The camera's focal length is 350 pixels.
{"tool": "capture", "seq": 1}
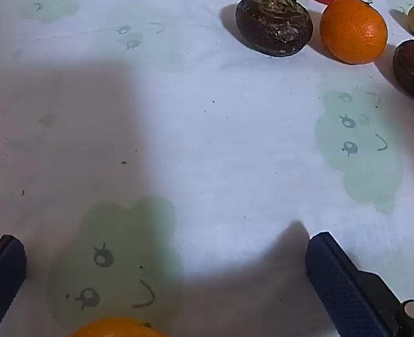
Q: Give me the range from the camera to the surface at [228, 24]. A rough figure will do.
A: ~185mm
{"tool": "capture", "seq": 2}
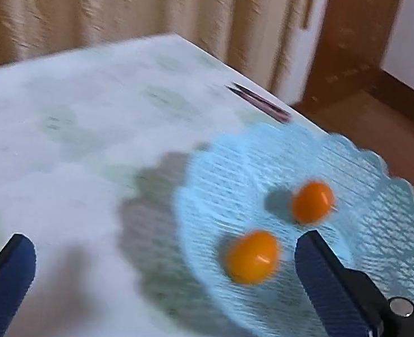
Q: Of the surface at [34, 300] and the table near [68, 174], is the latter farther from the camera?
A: yes
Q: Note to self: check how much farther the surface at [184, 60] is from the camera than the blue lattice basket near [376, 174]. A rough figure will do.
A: ~215mm
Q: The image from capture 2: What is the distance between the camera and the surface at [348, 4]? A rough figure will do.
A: ~1458mm
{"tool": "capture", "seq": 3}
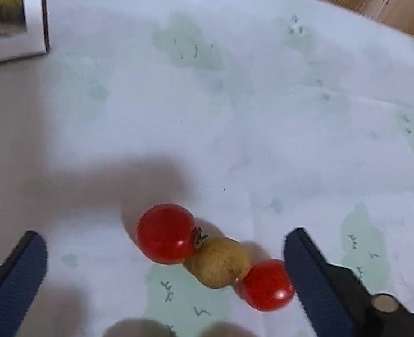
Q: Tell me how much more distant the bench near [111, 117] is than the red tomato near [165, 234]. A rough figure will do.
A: ~46mm
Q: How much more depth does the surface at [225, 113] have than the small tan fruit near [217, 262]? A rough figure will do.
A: ~71mm
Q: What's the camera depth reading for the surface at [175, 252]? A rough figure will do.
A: ~153mm
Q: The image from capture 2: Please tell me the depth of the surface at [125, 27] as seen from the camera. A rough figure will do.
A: ~787mm
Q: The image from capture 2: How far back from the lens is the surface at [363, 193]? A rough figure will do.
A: ~308mm
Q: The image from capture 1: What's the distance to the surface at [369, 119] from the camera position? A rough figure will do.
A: ~155mm
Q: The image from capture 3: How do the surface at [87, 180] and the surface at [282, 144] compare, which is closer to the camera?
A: the surface at [87, 180]
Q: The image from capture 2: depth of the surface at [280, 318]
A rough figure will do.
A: ~234mm
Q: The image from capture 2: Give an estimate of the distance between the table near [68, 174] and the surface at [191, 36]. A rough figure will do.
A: ~669mm
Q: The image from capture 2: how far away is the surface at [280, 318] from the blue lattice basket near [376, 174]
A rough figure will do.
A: ~162mm
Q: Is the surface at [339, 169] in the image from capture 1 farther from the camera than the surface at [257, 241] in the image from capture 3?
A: no
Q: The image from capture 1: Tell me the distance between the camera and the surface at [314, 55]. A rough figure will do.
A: ~177mm
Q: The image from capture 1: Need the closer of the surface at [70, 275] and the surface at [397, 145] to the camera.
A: the surface at [70, 275]
